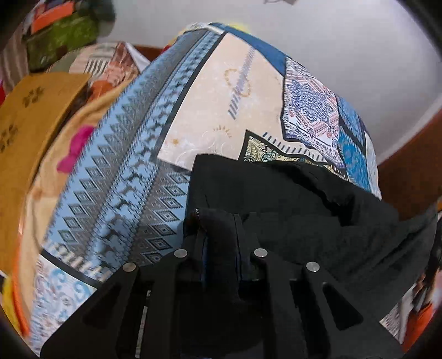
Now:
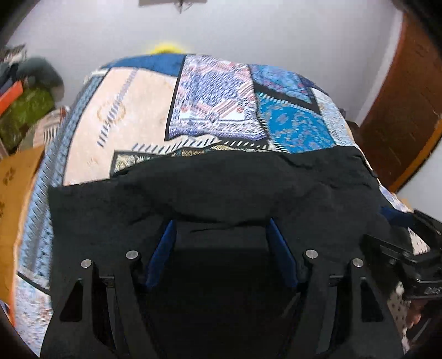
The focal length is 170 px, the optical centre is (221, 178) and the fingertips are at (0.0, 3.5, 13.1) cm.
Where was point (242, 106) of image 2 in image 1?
[330, 132]
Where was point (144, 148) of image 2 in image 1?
[271, 141]
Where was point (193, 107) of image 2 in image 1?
[297, 114]
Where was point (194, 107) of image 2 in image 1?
[298, 116]
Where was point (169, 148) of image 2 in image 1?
[289, 149]
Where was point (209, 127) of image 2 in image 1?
[310, 142]
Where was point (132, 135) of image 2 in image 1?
[260, 120]
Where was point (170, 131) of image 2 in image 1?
[286, 132]
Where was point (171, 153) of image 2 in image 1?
[293, 155]
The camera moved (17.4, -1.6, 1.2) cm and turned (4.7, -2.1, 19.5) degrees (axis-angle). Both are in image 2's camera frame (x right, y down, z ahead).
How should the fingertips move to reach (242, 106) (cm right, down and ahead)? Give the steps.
Match in image 1: (330, 132)
Lens distortion: too large to triangulate
Estimated depth: about 31.1 cm
Right of the camera: about 4.1 cm
Down from the camera: about -14.2 cm
From the fingertips = (right, down, depth) - fingertips = (4.1, -14.2, 31.1) - (0.0, 3.5, 13.1) = (4.1, -17.7, 18.0) cm
If I closed now, would that point be between the fingertips? no
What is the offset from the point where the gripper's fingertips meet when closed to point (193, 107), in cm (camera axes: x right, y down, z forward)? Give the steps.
Match in image 1: (297, 114)
Lens distortion: too large to triangulate
Estimated depth: about 30.2 cm
Right of the camera: about -5.5 cm
Down from the camera: about -13.7 cm
From the fingertips = (right, down, depth) - fingertips = (-5.5, -13.7, 30.2) - (0.0, 3.5, 13.1) = (-5.5, -17.2, 17.1) cm
If I closed now, would that point be between the fingertips? no
